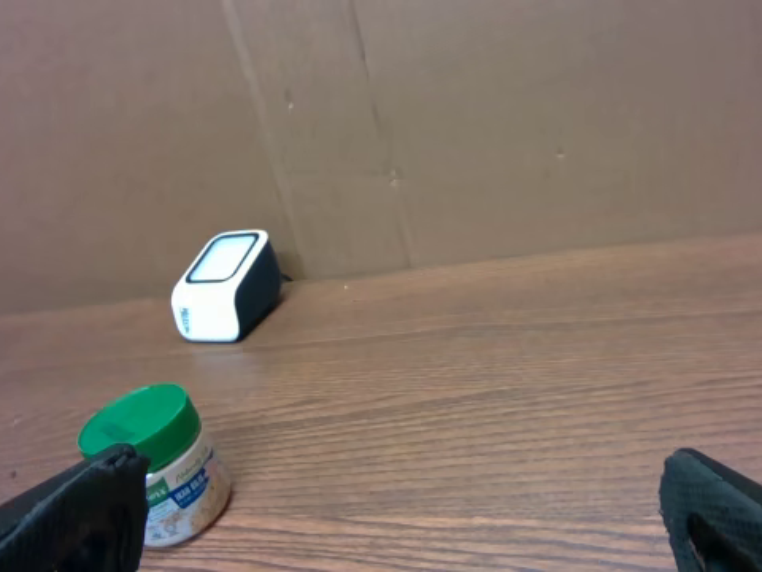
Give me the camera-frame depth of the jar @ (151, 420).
Looks like 31.3 cm.
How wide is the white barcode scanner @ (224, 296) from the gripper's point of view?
My estimate is 11.6 cm.
